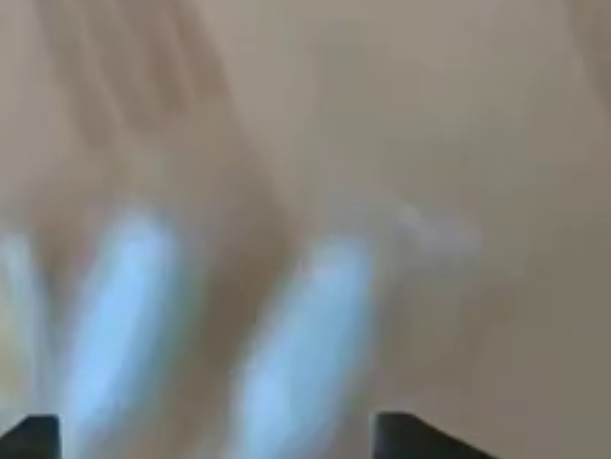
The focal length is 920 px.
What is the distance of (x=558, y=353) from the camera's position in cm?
13.8

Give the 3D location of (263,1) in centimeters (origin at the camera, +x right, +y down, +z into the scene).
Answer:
(-0.7, -3.5, 14.5)

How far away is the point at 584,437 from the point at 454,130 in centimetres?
4.8

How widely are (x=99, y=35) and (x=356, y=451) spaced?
0.081m

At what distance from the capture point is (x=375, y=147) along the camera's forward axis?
5.60 inches

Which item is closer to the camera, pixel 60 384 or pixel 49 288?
pixel 60 384

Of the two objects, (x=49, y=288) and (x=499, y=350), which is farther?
(x=49, y=288)

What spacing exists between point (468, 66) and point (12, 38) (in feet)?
0.256

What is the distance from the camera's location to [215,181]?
0.150 metres

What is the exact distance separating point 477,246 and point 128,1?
0.069 m

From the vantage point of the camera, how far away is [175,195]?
15.2 centimetres

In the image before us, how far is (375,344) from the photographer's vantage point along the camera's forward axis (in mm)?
145

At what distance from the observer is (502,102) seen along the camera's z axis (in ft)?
0.449

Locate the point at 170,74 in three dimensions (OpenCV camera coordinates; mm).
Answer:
(-23, -25, 150)

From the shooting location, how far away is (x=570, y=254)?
0.136 meters

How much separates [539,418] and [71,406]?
0.069 metres

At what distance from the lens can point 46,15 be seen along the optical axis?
15.6 cm

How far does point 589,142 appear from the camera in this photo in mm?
134

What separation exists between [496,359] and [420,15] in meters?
0.051

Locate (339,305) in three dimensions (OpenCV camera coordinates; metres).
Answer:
(0.004, 0.011, 0.133)
